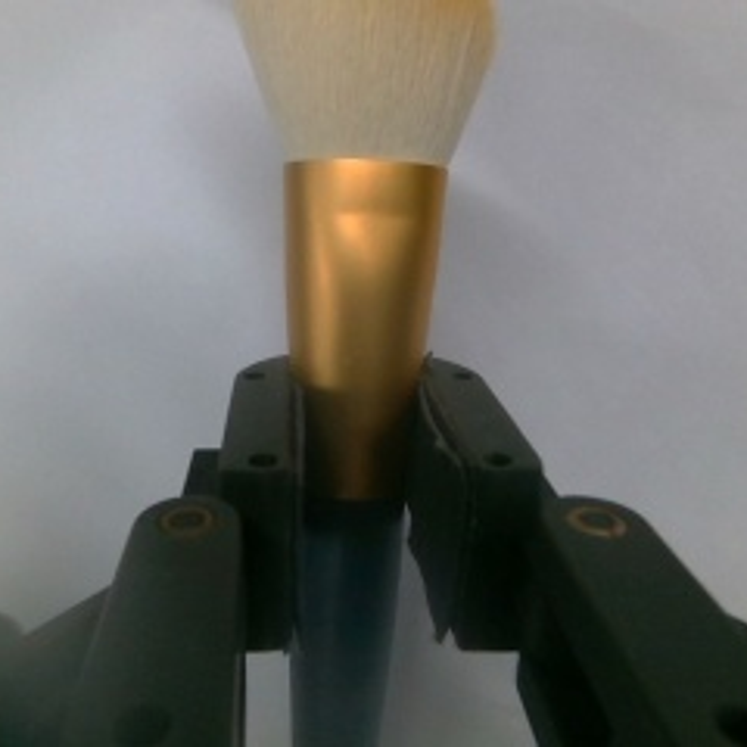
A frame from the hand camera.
From end to end, how long is the gold ferrule in millimeters? Number only.
40
What width must the gripper clear to close on the gold ferrule in millimeters? Number only.
16
What is the distance between the gold ferrule near column 362, row 203 and the brush near column 371, row 66, measured point to point in millimeters? Number only.
15
